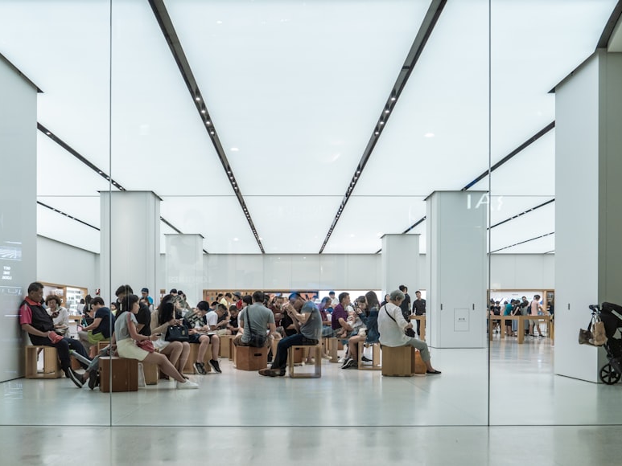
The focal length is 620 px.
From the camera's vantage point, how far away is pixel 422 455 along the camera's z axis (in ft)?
15.7

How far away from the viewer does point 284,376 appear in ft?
29.2

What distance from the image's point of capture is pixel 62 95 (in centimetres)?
601

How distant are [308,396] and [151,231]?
103 inches

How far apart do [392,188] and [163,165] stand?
113 inches

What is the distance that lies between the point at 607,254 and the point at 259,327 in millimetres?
4550

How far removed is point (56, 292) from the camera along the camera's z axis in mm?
5709

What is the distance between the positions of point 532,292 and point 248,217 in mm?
3083

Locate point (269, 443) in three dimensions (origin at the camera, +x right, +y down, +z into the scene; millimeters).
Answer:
(-346, 1745, 5079)

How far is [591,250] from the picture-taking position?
6.33m

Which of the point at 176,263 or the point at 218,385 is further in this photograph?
the point at 218,385

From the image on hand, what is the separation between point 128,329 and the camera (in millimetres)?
6129

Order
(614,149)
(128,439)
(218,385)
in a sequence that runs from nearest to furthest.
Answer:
(128,439)
(614,149)
(218,385)

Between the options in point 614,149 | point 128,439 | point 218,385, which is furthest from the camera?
point 218,385

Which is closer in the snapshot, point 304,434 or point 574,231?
point 304,434

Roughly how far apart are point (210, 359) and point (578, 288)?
5.38m

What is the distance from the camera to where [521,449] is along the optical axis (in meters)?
5.01

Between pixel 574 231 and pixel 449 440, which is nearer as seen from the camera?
pixel 449 440

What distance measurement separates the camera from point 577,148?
6405 millimetres

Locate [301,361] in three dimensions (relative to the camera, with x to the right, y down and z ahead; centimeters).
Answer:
(-14, 187, 897)

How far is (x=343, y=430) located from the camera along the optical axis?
18.3 feet

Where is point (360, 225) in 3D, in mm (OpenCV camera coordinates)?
(557, -85, 6902)

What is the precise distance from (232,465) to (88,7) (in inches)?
190
